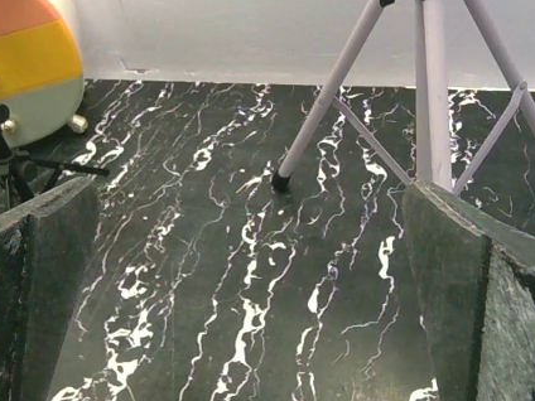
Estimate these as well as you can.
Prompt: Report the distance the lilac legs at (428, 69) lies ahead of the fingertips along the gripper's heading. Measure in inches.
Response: 7.1

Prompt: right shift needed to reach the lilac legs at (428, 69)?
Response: yes

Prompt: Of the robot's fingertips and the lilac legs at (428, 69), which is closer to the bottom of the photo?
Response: the robot's fingertips

